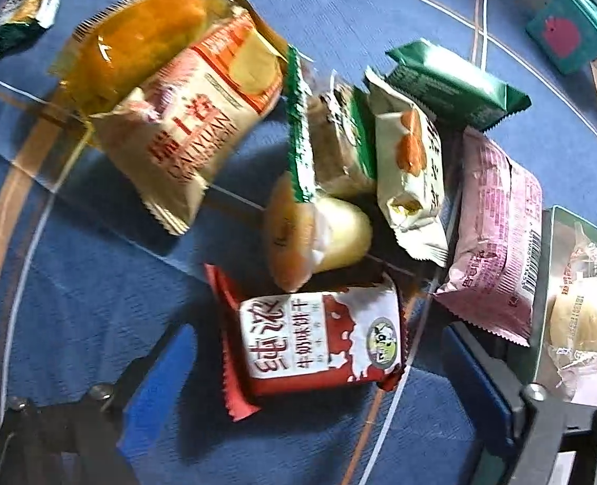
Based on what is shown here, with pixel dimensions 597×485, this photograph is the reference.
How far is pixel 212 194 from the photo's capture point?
14.7cm

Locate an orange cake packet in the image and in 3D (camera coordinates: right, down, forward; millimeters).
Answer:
(143,38), at (-77, -98, 121)

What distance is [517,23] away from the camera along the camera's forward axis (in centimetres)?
22.4

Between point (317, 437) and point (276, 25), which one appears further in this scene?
point (276, 25)

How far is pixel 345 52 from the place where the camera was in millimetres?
174

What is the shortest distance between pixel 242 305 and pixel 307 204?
4.5 centimetres

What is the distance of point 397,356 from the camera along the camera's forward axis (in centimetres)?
12.4

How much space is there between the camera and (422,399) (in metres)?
0.144

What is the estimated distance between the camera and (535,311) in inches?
5.45

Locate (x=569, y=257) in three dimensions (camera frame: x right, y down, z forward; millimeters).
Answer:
(166, 10, 148)

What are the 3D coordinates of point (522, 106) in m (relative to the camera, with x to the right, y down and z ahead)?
(0.120, -0.074, 0.133)

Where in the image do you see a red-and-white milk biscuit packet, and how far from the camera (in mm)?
(317, 343), 120 mm

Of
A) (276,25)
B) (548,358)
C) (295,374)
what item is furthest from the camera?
(276,25)

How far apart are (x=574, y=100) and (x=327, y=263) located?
32.3cm

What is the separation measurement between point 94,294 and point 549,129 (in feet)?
1.086

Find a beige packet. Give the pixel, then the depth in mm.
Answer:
(190, 122), 119 mm

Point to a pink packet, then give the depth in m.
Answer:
(496,233), 0.131 m

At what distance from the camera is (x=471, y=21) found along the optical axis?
20.5 cm

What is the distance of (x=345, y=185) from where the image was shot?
120 millimetres

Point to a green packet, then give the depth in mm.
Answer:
(459, 85), 137 mm

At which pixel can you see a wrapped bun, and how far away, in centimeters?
(580, 317), 12.6 centimeters

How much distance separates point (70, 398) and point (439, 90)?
0.244m
